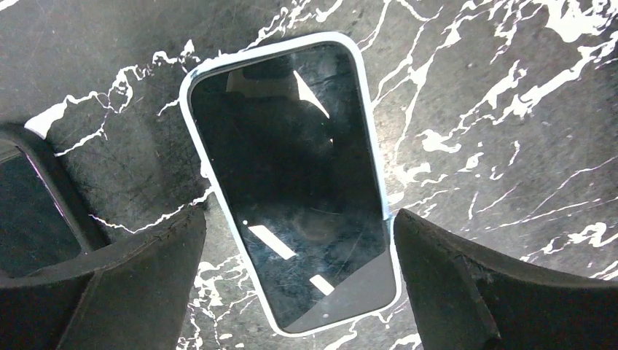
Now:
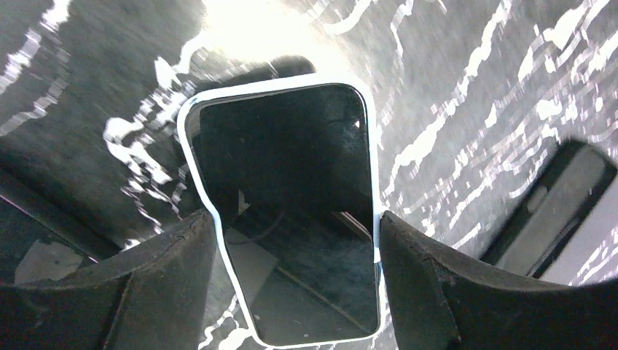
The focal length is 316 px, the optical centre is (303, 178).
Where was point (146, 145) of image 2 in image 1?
[216, 281]
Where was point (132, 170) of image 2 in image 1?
[199, 293]
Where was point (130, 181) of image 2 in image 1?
[194, 299]
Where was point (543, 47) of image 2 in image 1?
hidden
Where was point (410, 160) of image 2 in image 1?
[408, 344]
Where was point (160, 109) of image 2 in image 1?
[236, 263]
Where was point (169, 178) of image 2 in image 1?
[221, 304]
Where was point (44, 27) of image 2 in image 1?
[189, 203]
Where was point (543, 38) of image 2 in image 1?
hidden
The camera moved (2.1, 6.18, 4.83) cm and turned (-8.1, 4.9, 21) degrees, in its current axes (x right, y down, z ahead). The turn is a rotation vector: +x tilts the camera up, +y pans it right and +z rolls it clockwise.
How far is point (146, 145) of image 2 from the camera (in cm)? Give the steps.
In image 1: (216, 281)
Lens distortion: small
With the camera's turn undone = (216, 281) rotated by (8.1, -4.9, -21) degrees = (225, 264)
Shift in y = 264 − 145 = 119 px
Pixels from centre = 264 − 178 = 86 px
Depth = (focal length × move down − pixels from centre × move ahead) ÷ shift = (316 × 6.18 − 86 × 4.83) ÷ 119 = (1952.88 − 415.38) ÷ 119 = 1537.5 ÷ 119 = 12.9 cm
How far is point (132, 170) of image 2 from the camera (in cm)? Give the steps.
In image 1: (199, 293)
Lens distortion: small
With the camera's turn undone = (199, 293) rotated by (8.1, -4.9, -21) degrees = (214, 281)
Shift in y = 281 − 170 = 111 px
Pixels from centre = 281 − 178 = 103 px
Depth = (focal length × move down − pixels from centre × move ahead) ÷ shift = (316 × 6.18 − 103 × 4.83) ÷ 111 = (1952.88 − 497.49) ÷ 111 = 1455.39 ÷ 111 = 13.1 cm
